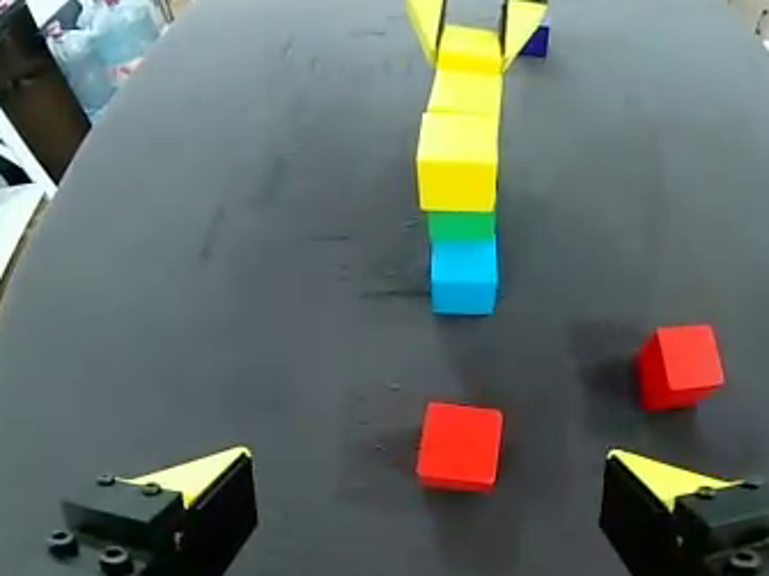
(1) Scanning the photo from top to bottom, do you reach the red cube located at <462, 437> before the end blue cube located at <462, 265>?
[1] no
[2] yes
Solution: 1
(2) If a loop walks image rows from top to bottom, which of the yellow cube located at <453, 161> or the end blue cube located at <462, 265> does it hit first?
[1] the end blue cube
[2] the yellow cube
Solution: 2
